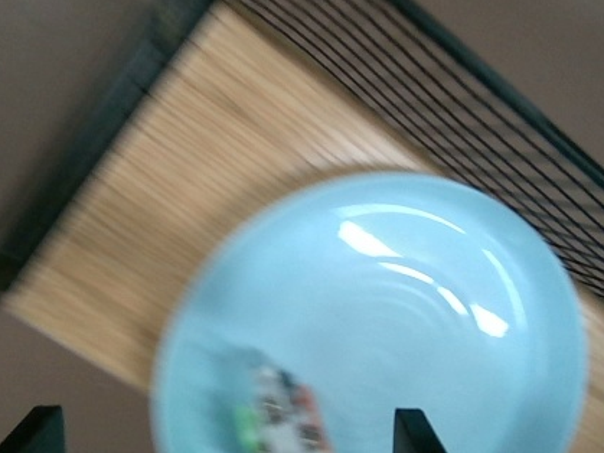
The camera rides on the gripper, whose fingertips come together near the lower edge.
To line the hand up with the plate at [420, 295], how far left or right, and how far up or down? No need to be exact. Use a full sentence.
Aligning the claw with the plate at [420, 295] in the gripper's frame takes 8 centimeters right and 3 centimeters up.
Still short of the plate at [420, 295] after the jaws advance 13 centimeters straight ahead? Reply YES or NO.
NO.
